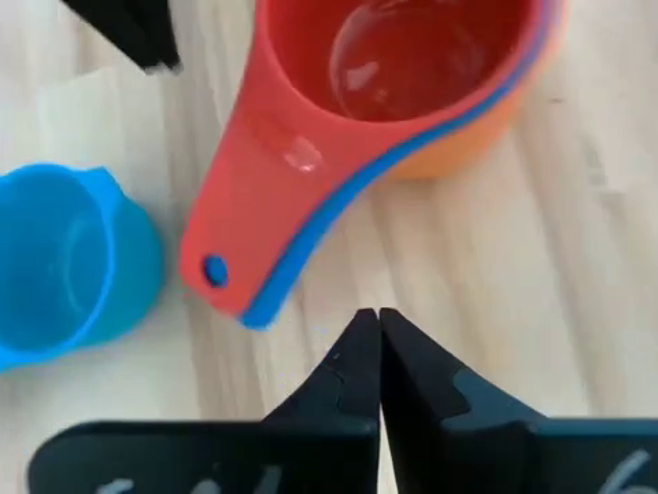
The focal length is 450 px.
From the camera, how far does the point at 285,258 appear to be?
0.412ft

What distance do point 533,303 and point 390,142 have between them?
0.281 ft

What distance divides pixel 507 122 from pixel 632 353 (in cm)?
9.1

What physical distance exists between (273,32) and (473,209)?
9.2 centimetres

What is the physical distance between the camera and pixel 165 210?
0.20 meters

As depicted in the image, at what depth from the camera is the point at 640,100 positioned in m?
0.15

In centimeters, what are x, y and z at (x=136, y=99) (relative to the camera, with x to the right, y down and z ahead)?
(-9.0, -6.9, 20.7)

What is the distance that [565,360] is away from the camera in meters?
0.15

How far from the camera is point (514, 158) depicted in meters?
0.16

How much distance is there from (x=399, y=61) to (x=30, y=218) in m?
0.16

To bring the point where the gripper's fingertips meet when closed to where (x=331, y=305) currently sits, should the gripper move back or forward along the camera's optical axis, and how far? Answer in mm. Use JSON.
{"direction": "forward", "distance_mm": 65}

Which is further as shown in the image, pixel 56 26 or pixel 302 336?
pixel 56 26

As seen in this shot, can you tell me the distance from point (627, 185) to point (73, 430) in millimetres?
174

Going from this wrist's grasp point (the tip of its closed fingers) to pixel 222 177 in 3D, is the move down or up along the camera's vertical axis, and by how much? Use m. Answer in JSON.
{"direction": "up", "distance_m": 0.039}

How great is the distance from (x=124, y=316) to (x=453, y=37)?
162 mm

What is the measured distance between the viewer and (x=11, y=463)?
0.20 meters

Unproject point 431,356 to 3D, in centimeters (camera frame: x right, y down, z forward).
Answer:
(1.8, 1.9, 7.7)

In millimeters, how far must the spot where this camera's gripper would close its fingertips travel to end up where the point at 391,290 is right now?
61

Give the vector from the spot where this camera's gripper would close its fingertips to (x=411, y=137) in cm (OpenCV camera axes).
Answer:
(0.8, -4.6, 0.2)

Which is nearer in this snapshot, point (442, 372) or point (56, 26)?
point (442, 372)

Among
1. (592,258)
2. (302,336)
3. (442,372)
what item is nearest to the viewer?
(442,372)

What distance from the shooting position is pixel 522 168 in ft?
0.53

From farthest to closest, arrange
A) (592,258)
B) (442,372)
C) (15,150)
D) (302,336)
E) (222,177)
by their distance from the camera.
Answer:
(15,150)
(302,336)
(592,258)
(222,177)
(442,372)

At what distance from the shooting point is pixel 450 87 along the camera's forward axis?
0.16 meters

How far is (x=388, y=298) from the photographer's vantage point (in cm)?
16.8

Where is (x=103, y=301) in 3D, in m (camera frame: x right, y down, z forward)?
(-0.079, 0.019, 0.155)

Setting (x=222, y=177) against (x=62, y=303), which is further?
(x=62, y=303)
